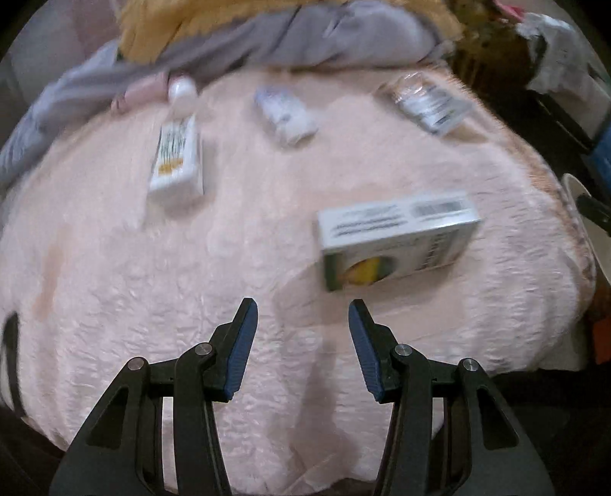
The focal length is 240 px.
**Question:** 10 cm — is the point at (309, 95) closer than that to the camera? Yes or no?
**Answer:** no

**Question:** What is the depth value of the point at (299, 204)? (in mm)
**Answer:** about 197 mm

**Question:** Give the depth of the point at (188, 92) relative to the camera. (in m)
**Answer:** about 0.259 m

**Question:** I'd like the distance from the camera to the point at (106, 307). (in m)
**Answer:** about 0.149 m

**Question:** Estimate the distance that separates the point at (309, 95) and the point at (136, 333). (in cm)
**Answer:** about 35.0 cm

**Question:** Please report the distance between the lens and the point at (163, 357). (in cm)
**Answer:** about 13.4 cm

